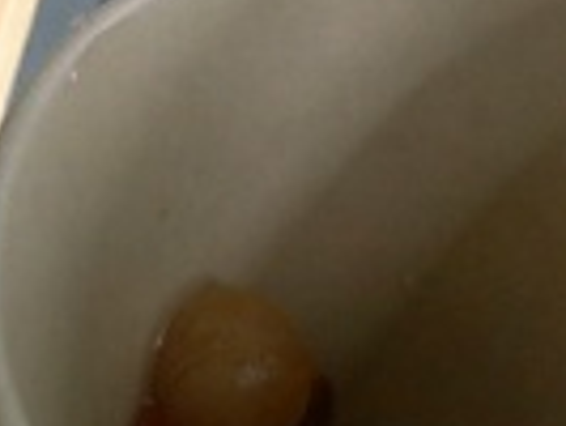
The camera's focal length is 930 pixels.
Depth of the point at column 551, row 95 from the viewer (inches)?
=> Maybe 4.1 inches.
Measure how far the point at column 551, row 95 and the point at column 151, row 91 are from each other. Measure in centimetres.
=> Approximately 4.5 centimetres.
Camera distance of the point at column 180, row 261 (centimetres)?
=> 11.2 centimetres or so.
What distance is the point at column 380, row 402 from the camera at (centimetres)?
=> About 15.0 centimetres from the camera.
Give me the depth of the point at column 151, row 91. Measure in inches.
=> 3.6 inches from the camera.
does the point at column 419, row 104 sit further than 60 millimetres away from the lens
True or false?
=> True.
